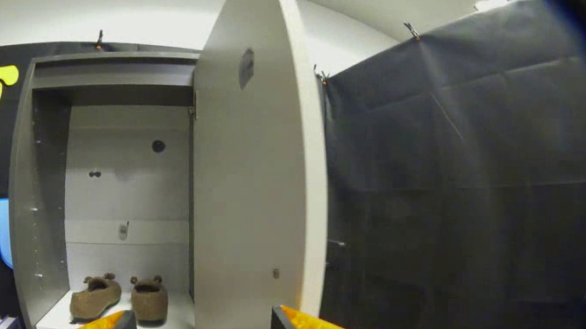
[request] For this image, is the camera closer to the surface at (380, 74) or not, when compared with the surface at (56, 170)? Reply YES or NO.
[reply] NO.
[request] Identify the one closer to the camera: the surface at (322, 9) or the surface at (438, 180). Tell me briefly.
[reply] That would be the surface at (438, 180).
[request] Compare the depth of the surface at (357, 264) and the surface at (153, 77); which is closer to the camera? Tell me briefly.
[reply] The surface at (153, 77), by the look of it.
[request] the depth at the surface at (400, 99)? Tell me briefly.
[reply] Roughly 102.1 centimetres.
